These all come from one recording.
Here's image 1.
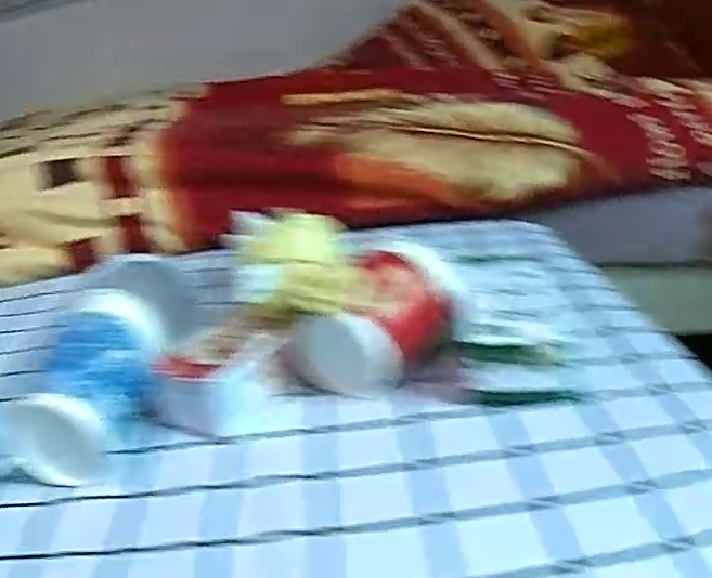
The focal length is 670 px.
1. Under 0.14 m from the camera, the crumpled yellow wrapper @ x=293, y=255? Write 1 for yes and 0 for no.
0
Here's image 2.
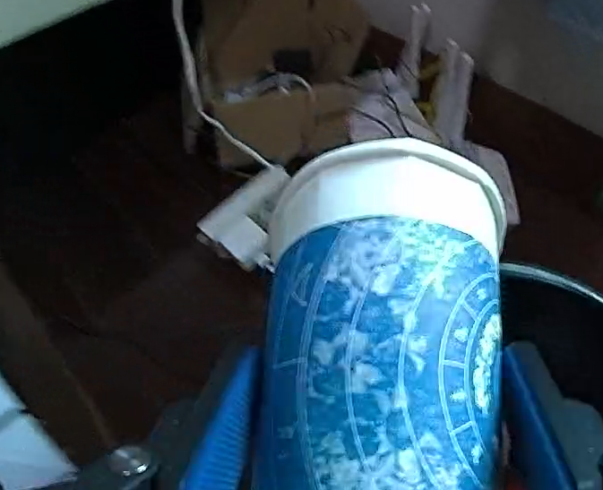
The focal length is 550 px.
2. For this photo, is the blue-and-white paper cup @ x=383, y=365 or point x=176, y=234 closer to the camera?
The blue-and-white paper cup @ x=383, y=365 is closer to the camera.
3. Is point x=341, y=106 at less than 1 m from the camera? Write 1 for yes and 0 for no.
1
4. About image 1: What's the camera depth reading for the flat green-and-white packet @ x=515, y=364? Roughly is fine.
That's 0.32 m.
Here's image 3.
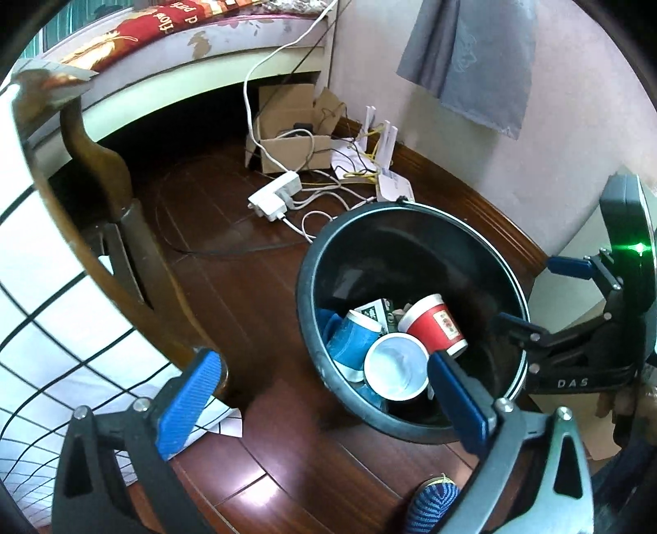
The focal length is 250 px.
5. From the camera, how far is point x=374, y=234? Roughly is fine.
Approximately 0.28 m.
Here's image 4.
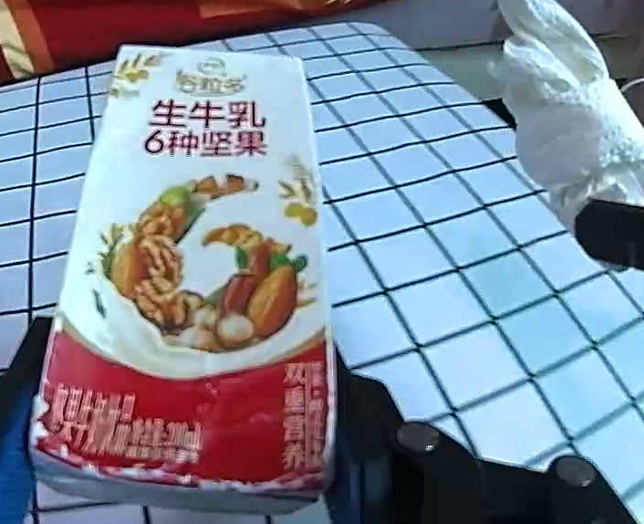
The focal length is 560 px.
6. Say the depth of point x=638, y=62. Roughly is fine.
Approximately 0.95 m.
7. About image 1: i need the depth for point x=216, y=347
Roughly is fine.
Close to 0.35 m.
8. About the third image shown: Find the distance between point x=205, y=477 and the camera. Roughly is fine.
0.28 m from the camera.
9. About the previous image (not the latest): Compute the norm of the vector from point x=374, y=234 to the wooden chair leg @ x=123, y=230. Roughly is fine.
roughly 0.52 m
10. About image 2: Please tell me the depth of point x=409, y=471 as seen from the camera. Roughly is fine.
I'd estimate 0.08 m.
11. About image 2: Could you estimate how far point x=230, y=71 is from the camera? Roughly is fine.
0.94 m.
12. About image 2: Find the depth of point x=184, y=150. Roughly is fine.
Around 0.85 m.
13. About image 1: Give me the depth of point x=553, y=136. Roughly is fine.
Around 0.69 m.
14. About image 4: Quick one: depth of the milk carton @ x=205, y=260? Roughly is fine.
Its depth is about 0.10 m.
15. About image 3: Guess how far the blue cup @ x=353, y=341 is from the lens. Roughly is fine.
I'd estimate 0.32 m.
